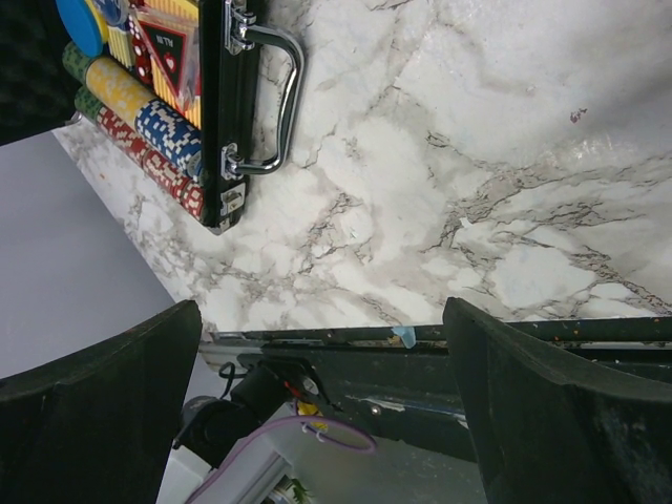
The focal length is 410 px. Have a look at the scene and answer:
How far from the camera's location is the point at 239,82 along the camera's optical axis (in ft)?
0.871

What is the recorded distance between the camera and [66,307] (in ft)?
2.224

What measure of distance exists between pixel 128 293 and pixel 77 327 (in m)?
0.095

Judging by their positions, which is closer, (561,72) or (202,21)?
(561,72)

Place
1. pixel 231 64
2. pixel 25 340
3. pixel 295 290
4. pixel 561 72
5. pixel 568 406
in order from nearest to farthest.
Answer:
1. pixel 568 406
2. pixel 561 72
3. pixel 231 64
4. pixel 295 290
5. pixel 25 340

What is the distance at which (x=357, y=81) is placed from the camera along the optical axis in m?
0.235

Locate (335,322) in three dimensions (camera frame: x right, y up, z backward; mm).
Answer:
(-3, -66, -400)

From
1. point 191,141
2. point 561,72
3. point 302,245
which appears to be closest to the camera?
point 561,72

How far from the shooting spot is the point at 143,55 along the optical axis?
0.311 metres

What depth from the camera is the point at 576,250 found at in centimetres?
20.5

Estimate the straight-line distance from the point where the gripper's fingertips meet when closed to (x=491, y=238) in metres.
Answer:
0.130

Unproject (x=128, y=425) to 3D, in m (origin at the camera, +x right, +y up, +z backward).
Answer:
(-0.050, -0.041, -0.097)

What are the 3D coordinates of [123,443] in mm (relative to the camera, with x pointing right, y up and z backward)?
(-50, -44, -94)

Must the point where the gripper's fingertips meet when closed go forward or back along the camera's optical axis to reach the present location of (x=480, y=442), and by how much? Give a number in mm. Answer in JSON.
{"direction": "back", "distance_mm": 38}

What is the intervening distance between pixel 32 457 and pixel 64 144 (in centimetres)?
72.8

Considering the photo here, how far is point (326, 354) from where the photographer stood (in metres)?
0.455

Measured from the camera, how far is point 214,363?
0.777 meters

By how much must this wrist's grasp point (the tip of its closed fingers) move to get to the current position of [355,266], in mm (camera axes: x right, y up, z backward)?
(19, 10, -182)

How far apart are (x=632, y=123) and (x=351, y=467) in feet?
1.882

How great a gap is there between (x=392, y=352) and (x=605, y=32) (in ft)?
0.926

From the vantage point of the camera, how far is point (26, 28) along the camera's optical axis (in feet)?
1.142

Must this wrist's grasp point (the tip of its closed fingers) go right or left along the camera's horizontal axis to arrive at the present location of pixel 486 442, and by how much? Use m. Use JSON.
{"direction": "right", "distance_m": 0.045}

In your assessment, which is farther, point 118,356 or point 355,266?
point 355,266

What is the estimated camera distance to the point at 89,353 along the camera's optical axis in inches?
3.77

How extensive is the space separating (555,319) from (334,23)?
0.682 ft

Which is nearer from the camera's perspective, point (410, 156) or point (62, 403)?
point (62, 403)

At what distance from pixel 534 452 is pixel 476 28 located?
17.2cm
